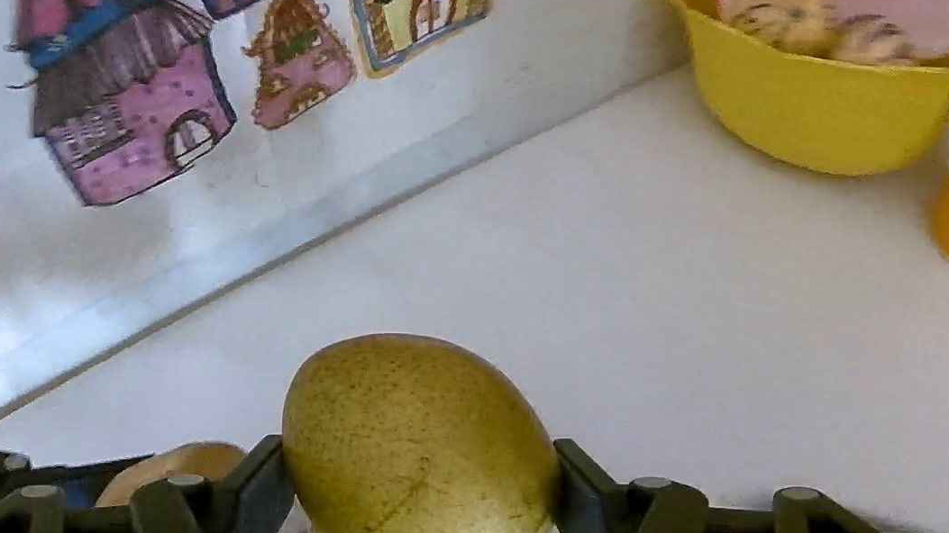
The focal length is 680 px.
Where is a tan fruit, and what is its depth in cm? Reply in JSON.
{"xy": [420, 460], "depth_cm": 11.0}
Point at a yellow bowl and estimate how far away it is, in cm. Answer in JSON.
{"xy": [820, 115], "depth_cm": 28.4}
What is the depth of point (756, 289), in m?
0.29
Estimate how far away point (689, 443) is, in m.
0.24
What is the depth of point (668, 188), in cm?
34.4
